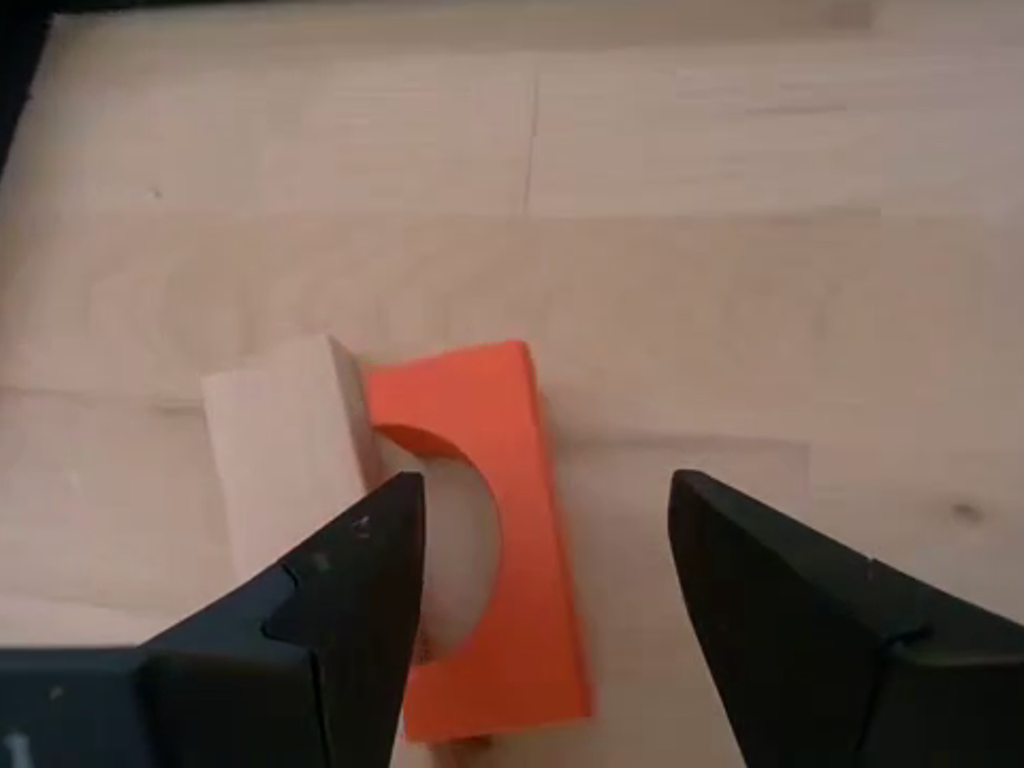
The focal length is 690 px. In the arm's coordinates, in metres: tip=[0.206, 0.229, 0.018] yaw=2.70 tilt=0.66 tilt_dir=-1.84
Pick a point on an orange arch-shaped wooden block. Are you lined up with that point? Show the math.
Orange arch-shaped wooden block: at (532, 545)
Going straight down, the gripper lands at: (541, 511)
Gap right in the picture ≈ -0.002 m
Gap up in the picture ≈ -0.005 m
Picture right, in the arm's axes = (cos(yaw), sin(yaw)) = (cos(2.70), sin(2.70)) = (-0.904, 0.427)
Picture up, in the arm's axes = (-sin(yaw), cos(yaw)) = (-0.427, -0.904)
Move = gap right × picture right + gap up × picture up = -0.002 × (-0.904, 0.427) + (-0.005) × (-0.427, -0.904) = (0.004, 0.004) m
Goal = tip + move = (0.206, 0.229) + (0.004, 0.004) = (0.210, 0.233) m
Distance to move = √(0.004² + 0.004²) = 0.006 m
Lined up (within 0.02 m)? 0.006 < 0.02, so yes
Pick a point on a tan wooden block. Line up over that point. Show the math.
Tan wooden block: at (284, 453)
Going straight down, the gripper lands at: (541, 511)
Gap right in the picture ≈ -0.050 m
Gap up in the picture ≈ 0.014 m
Picture right, in the arm's axes = (cos(yaw), sin(yaw)) = (cos(2.70), sin(2.70)) = (-0.904, 0.427)
Picture up, in the arm's axes = (-sin(yaw), cos(yaw)) = (-0.427, -0.904)
Move = gap right × picture right + gap up × picture up = -0.050 × (-0.904, 0.427) + 0.014 × (-0.427, -0.904) = (0.039, -0.034) m
Goal = tip + move = (0.206, 0.229) + (0.039, -0.034) = (0.245, 0.195) m
Distance to move = √(0.039² + (-0.034)²) = 0.052 m
Lined up before moving (within 0.02 m)? 0.052 ≥ 0.02, so no
